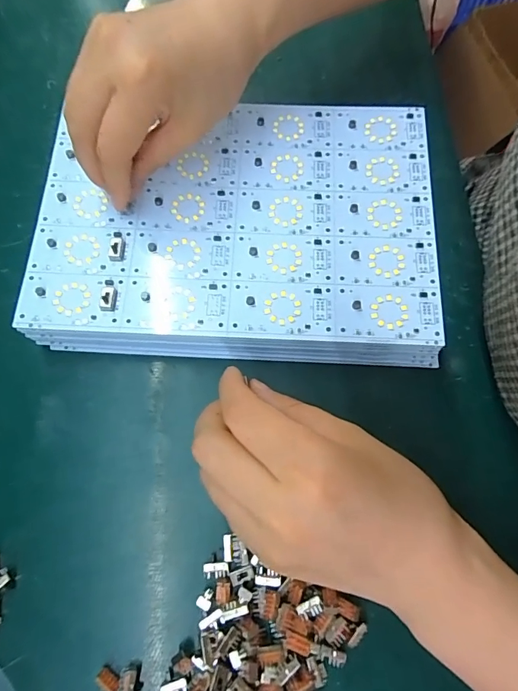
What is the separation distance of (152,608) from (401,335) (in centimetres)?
19.8

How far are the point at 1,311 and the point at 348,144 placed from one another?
0.810ft

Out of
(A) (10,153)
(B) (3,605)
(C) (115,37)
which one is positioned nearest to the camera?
(C) (115,37)

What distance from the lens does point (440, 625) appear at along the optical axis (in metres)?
0.170

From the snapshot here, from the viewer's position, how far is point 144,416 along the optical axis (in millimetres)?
257

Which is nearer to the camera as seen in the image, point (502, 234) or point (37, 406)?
point (502, 234)

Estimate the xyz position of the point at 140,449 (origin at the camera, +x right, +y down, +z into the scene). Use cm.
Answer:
(-7.0, 6.1, 25.1)

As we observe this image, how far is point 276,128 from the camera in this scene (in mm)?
280

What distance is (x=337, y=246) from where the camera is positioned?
25.5 centimetres

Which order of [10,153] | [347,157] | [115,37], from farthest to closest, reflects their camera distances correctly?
[10,153] → [347,157] → [115,37]

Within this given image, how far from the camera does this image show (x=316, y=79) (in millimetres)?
329

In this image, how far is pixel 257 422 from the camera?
166mm

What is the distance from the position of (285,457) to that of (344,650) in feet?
0.429

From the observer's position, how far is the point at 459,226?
0.294 m

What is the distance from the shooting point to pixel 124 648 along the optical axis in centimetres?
21.9

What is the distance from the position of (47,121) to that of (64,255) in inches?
5.42

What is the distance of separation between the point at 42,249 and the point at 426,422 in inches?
9.81

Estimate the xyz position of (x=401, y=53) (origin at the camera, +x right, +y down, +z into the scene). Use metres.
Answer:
(0.114, -0.233, 0.339)

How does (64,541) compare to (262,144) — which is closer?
(64,541)

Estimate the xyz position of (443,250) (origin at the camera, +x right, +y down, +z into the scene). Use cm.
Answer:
(12.5, -6.5, 28.9)

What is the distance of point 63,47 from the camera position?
1.116 ft

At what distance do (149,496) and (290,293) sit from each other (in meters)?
0.142

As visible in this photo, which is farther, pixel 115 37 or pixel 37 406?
pixel 37 406
